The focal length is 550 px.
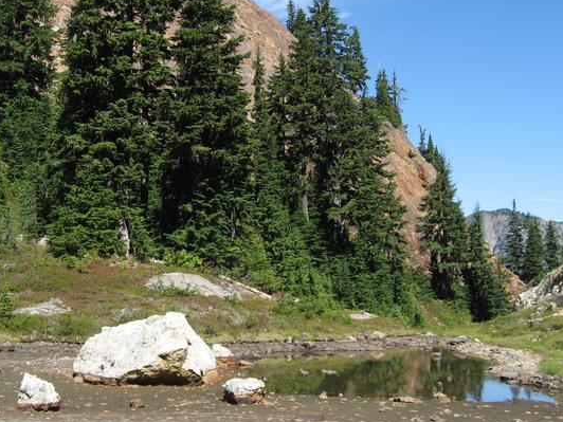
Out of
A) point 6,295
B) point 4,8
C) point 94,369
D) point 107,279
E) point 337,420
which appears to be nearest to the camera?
point 337,420

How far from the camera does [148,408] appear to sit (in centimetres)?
1438

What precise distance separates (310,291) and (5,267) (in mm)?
21594

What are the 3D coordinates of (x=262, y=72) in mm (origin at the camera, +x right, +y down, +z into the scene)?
(-2564, -19126, 75061)

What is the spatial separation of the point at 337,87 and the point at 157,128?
26025mm

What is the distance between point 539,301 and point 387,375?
27.1 meters

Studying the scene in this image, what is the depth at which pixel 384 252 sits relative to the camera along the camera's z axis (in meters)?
56.5

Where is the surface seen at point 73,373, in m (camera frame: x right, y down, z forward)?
(-6.87, 5.38, 17.98)

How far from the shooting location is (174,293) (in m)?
31.1

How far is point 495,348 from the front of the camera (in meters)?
32.0

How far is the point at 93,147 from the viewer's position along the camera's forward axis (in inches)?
1364

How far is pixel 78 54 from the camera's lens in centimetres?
3645

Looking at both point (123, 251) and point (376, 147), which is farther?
point (376, 147)

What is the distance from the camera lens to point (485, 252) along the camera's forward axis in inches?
2759

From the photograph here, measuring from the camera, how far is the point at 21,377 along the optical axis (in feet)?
56.7

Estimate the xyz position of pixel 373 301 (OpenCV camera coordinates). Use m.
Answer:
(7.95, 7.91, 47.93)

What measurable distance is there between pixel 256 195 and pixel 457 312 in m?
28.5

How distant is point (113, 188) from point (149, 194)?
20.1ft

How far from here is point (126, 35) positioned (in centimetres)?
3695

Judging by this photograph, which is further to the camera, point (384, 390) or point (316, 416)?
point (384, 390)

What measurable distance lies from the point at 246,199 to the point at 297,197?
1618cm

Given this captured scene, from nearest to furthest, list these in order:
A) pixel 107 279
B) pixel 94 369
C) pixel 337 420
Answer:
pixel 337 420
pixel 94 369
pixel 107 279

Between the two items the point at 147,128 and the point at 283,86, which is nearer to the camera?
the point at 147,128
